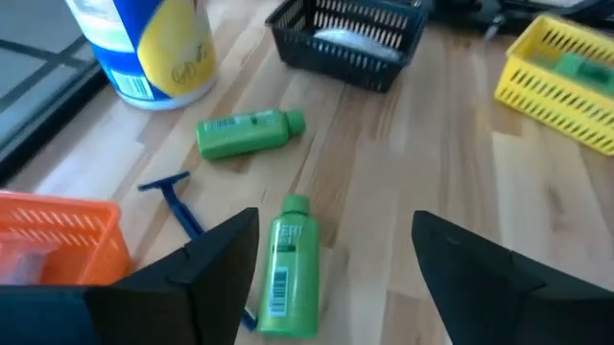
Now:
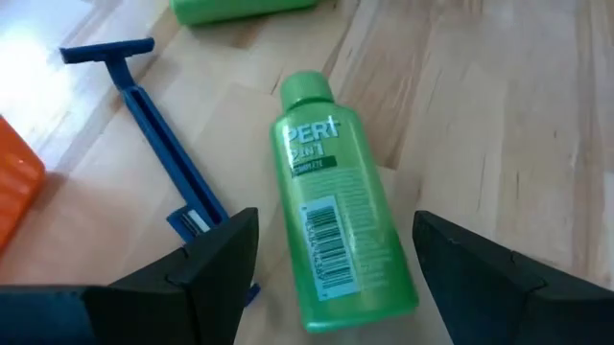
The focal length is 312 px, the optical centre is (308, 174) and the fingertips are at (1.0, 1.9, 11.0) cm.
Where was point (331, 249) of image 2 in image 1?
[279, 293]
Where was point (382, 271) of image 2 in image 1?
[300, 309]
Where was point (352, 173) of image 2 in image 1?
[300, 256]
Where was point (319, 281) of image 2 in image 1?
[270, 307]
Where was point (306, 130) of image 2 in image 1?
[285, 229]
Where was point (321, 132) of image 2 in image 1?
[293, 232]
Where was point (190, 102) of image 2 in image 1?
[212, 209]
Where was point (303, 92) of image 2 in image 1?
[292, 206]
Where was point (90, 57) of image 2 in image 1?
[153, 187]
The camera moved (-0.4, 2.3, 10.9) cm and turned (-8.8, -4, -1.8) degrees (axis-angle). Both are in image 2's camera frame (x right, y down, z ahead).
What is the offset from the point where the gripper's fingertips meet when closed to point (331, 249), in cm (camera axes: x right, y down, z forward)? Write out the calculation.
Same point in image 1: (279, 293)
Lens distortion: too large to triangulate
Estimated depth ≈ 9.7 cm
Right of the camera = (x − centre x) × depth / focal length = (331 − 308) × 9.7 / 312 = 0.7 cm
Down from the camera = (y − centre y) × depth / focal length = (249 − 174) × 9.7 / 312 = 2.3 cm
From the fingertips = (right, down, depth) − fingertips = (0.7, 2.3, 9.7) − (1.0, 1.9, 11.0) = (-0.3, 0.4, -1.3) cm
Is that point where the fingertips would close? yes
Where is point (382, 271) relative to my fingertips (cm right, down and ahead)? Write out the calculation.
Same point in image 1: (300, 309)
Lens distortion: too large to triangulate
Estimated depth ≈ 9.5 cm
Right of the camera = (x − centre x) × depth / focal length = (382 − 308) × 9.5 / 312 = 2.3 cm
Down from the camera = (y − centre y) × depth / focal length = (271 − 174) × 9.5 / 312 = 3.0 cm
From the fingertips = (right, down, depth) − fingertips = (2.3, 3.0, 9.5) − (1.0, 1.9, 11.0) = (1.3, 1.1, -1.5) cm
Is that point where the fingertips would close? yes
